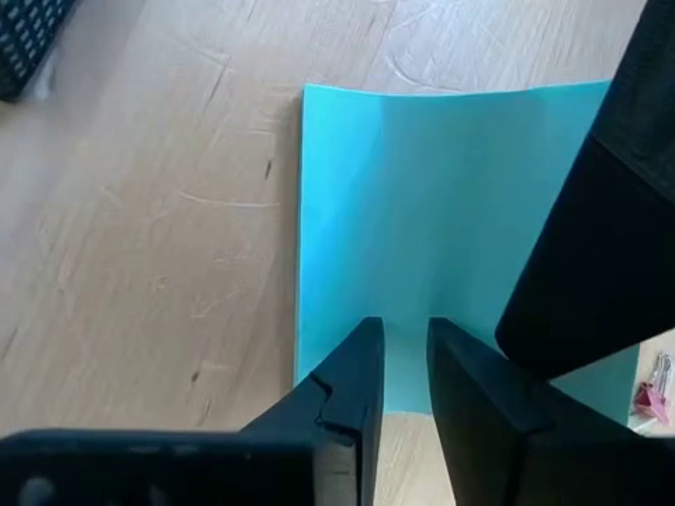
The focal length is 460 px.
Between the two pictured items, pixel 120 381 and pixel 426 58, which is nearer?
pixel 120 381

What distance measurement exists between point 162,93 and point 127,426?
2.49 inches

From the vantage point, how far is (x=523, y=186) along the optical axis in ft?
0.339

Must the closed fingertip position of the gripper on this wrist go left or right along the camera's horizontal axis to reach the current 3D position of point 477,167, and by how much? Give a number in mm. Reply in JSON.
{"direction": "right", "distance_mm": 20}

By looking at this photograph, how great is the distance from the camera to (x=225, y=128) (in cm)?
9.2

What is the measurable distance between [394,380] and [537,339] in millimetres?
45

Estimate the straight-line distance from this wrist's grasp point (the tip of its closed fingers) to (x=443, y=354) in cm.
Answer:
2.7

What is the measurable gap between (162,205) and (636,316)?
0.082 meters

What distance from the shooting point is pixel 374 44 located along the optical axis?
107 millimetres

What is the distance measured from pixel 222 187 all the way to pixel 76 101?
0.029m

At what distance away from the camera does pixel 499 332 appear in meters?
0.081

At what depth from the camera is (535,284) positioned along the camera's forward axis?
0.241ft

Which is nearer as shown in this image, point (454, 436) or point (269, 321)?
point (454, 436)

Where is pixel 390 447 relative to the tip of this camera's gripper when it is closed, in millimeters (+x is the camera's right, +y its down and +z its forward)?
(0, 30, 7)

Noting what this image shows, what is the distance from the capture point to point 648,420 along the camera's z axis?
168mm

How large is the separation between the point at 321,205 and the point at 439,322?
37 millimetres

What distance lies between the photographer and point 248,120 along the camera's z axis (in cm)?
9.4

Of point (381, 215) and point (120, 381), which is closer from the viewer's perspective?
point (120, 381)

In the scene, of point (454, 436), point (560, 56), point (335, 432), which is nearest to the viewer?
point (335, 432)

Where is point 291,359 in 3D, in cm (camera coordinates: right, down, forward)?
(-1.0, 2.4, 10.1)

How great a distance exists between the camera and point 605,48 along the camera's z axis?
14.7 centimetres

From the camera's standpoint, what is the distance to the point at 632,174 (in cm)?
6.0

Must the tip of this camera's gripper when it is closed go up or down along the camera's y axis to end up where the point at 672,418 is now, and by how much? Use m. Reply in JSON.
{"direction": "down", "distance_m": 0.046}

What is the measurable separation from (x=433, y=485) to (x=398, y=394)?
0.033 meters

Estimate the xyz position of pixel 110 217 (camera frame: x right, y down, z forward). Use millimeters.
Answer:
(-41, -6, 83)

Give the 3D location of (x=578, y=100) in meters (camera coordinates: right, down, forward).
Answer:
(0.056, -0.035, 0.103)

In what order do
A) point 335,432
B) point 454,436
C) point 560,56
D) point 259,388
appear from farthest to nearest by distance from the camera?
1. point 560,56
2. point 259,388
3. point 454,436
4. point 335,432
